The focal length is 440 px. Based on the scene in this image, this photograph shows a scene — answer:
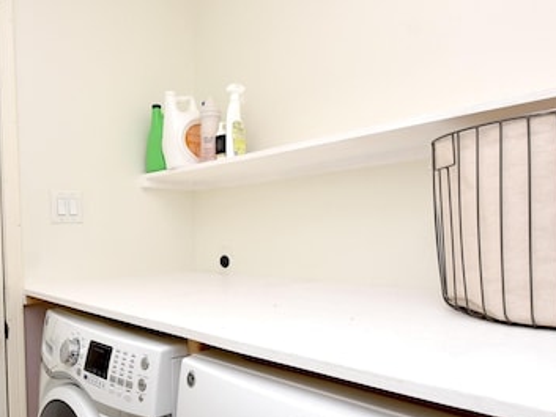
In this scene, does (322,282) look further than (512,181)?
Yes

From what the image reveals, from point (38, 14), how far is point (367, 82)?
1266 mm

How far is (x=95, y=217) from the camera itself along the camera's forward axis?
174 centimetres

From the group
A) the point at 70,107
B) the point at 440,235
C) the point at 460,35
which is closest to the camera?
the point at 440,235

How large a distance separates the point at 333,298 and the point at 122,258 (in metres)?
0.99

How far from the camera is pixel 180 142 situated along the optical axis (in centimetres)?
179

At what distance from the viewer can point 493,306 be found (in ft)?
2.99

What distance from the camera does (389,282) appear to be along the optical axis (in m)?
1.51

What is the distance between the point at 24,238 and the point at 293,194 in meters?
1.05

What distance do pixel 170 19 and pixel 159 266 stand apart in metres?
1.19

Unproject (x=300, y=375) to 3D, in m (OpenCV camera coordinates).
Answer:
(0.04, 0.30, 0.79)

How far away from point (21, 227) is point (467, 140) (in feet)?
4.70

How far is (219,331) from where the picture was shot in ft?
2.72

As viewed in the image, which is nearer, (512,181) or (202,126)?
(512,181)

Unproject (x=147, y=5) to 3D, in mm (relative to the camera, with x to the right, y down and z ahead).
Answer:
(-611, -934, 2008)

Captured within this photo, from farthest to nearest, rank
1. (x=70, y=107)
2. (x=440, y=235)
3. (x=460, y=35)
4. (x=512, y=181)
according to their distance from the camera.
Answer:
(x=70, y=107)
(x=460, y=35)
(x=440, y=235)
(x=512, y=181)

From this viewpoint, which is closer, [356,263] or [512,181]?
[512,181]

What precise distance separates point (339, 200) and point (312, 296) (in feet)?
1.48

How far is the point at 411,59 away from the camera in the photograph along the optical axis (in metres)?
1.52

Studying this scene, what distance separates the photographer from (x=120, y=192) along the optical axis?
1.84 meters

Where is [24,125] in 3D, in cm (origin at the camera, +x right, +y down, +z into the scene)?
(-96, -32, 154)

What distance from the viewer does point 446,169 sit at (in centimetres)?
101

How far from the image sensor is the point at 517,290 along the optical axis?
2.85ft
